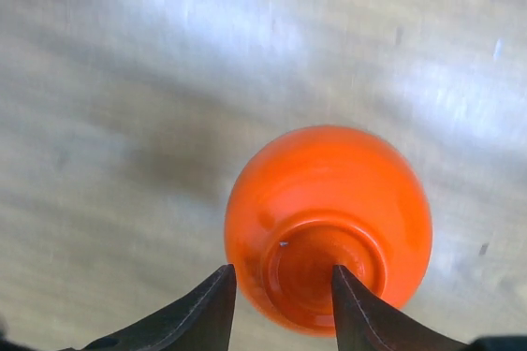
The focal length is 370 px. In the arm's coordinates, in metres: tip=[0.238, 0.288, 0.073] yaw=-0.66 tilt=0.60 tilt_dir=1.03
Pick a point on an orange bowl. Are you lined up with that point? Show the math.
Orange bowl: at (329, 226)
Where the gripper would land if it went straight down: (282, 275)
Gap right in the image ~ 0.018 m
Gap up in the image ~ 0.021 m
Image right, in the arm's axes = (cos(yaw), sin(yaw)) = (cos(-0.66), sin(-0.66)) = (0.790, -0.613)
Image up, in the arm's axes = (-sin(yaw), cos(yaw)) = (0.613, 0.790)
Move = gap right * image right + gap up * image up = 0.018 * (0.790, -0.613) + 0.021 * (0.613, 0.790) = (0.027, 0.006) m
New position = tip + move = (0.238, 0.288) + (0.027, 0.006) = (0.265, 0.294) m
Length of the move = sqrt(0.027**2 + 0.006**2) = 0.028 m
Lined up (within 0.02 m)? 0.028 >= 0.02, so no
